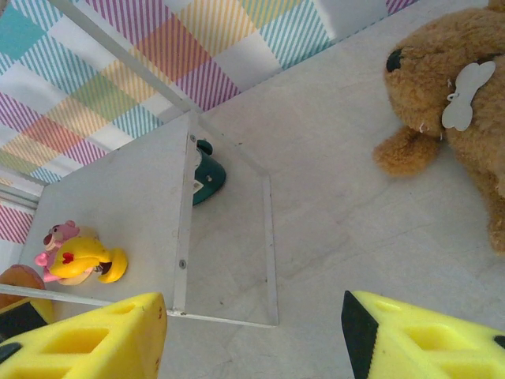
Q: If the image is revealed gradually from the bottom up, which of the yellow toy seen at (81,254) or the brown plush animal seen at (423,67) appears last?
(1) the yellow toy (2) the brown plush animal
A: 2
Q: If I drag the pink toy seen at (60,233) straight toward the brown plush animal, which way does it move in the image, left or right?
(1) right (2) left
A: 1
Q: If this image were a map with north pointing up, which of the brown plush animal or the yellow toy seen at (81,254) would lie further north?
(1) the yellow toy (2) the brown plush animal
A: 2
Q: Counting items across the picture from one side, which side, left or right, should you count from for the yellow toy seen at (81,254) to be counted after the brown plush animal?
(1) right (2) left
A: 1
